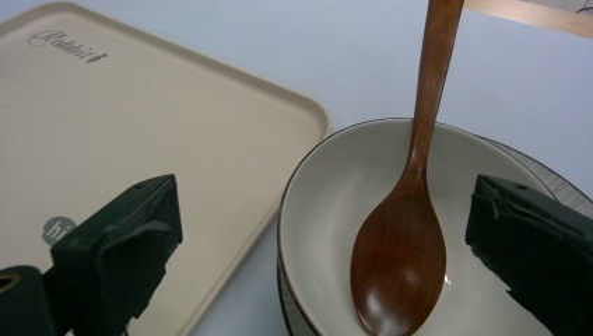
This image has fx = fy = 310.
Point x=553, y=102 is how far from the camera? A rough figure will do.
~26 centimetres.
The spoon at x=402, y=258 is how far from the camera? A rough figure will do.
~14 centimetres.
Point x=299, y=181 is how far from the camera? A rough figure will do.
~14 centimetres.
